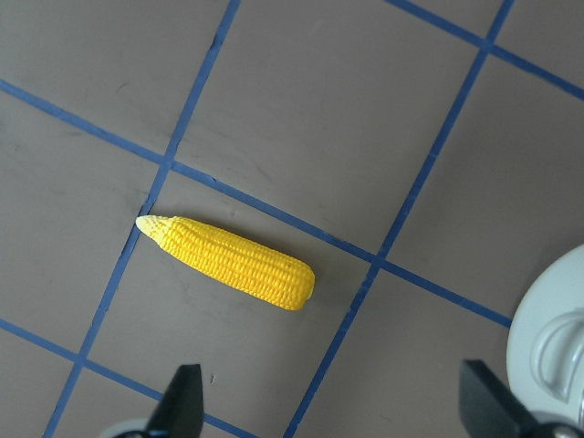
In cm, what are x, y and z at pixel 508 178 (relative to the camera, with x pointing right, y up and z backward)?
(21.6, 4.0, -42.8)

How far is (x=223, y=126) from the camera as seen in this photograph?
0.427 metres

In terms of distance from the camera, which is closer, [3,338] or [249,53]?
[249,53]

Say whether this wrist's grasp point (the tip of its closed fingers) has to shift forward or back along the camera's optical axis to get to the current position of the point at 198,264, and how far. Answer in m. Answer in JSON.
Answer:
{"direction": "forward", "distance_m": 0.242}

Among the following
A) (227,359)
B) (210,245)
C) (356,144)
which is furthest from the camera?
(227,359)

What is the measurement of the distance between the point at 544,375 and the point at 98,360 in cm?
43.6

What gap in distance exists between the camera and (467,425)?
139mm

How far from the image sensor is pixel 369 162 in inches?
16.88

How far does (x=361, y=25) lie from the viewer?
1.352 feet

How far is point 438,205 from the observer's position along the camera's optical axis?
43.3 cm

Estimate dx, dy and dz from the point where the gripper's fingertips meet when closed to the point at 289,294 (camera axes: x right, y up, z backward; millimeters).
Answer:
(-18, -13, -236)

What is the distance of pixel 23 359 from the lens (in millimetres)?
461

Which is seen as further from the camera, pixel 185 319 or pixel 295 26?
pixel 185 319

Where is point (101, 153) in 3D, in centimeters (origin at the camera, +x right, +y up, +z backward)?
(-19.9, 6.6, -43.2)

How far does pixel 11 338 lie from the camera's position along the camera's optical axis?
0.458m

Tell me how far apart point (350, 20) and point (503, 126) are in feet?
0.605

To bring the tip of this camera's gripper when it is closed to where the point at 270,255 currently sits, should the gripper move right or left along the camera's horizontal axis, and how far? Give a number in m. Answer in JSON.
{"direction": "left", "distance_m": 0.036}

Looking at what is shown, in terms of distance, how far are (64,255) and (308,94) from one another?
0.306m

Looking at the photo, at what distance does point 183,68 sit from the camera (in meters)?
0.420

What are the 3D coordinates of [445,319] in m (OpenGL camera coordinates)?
(0.159, -0.108, -0.447)

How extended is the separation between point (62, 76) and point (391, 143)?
337mm

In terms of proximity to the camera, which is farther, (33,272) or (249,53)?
(33,272)

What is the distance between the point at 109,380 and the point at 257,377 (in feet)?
0.537

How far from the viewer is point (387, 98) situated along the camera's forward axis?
0.421 meters

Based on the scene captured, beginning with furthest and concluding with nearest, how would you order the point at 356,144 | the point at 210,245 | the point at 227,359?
the point at 227,359
the point at 356,144
the point at 210,245

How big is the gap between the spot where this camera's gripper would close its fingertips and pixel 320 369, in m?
0.315

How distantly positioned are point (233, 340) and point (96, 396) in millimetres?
166
